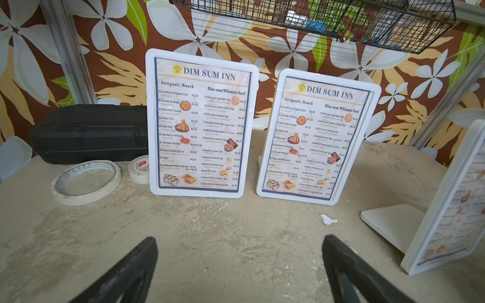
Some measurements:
Operator: lateral delta fingertips to the black case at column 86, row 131
A. 11.1 inches right
B. 11.1 inches left
Robot: B
Operator: Say the move that gets the fingers lined up with the framed menus at column 201, row 92.
A. 2.4 inches left, 1.7 inches down
B. 2.4 inches left, 1.7 inches up
C. 2.4 inches right, 1.7 inches up
D. 2.4 inches right, 1.7 inches down
Robot: B
Operator: Work out how far the gripper fingertips are from the big tape roll at column 63, row 181.
A. 7.8 inches
B. 14.2 inches
Robot: B
Operator: In the direction the gripper is pointing, how far off is the framed menus at column 201, row 92?
A. 2.3 inches
B. 8.3 inches
C. 3.5 inches
D. 5.4 inches
Robot: B
Operator: how far is the small tape roll at column 139, row 166 away from the gripper tips
A. 21.1 inches
B. 12.6 inches
C. 35.2 inches
Robot: B
Operator: Approach-axis distance from fingertips to the black case, please.
A. 5.1 inches
B. 15.7 inches
C. 27.6 inches
D. 9.0 inches
Robot: D
